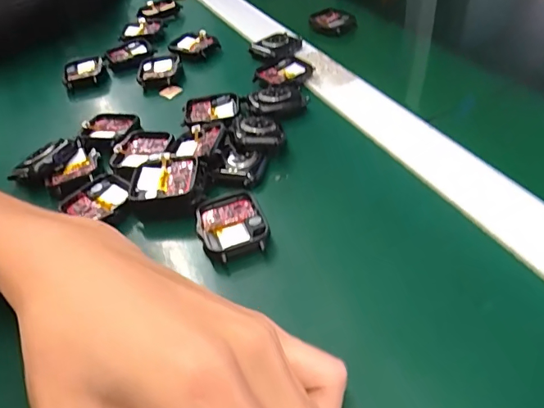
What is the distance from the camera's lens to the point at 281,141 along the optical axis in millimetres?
308

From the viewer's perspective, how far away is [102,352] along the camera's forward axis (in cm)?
14.0

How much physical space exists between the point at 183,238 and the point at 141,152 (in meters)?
0.08

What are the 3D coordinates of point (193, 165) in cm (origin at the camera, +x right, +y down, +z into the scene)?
(-4.9, -2.4, 28.8)

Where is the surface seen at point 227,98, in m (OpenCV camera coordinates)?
(-0.035, -0.083, 0.360)

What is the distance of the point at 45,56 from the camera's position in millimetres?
458

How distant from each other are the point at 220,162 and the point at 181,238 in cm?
5.6

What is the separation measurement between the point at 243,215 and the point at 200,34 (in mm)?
257

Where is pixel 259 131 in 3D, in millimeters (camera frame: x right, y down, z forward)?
(-9, -49, 312)

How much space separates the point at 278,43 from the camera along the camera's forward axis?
42.0cm

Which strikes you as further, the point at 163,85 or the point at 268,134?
the point at 163,85

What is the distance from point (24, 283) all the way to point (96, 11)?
44.5 centimetres

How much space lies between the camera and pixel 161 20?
498 mm

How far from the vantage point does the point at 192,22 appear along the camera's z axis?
0.52 m

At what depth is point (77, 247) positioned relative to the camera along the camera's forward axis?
0.588 feet

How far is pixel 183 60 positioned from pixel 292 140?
161mm

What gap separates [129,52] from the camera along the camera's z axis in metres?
0.45

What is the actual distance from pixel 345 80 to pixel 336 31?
9.6 cm

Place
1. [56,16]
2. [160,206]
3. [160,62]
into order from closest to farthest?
1. [160,206]
2. [160,62]
3. [56,16]

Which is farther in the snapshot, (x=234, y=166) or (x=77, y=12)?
(x=77, y=12)

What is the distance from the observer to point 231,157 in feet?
1.00

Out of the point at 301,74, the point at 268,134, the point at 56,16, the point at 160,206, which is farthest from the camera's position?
the point at 56,16
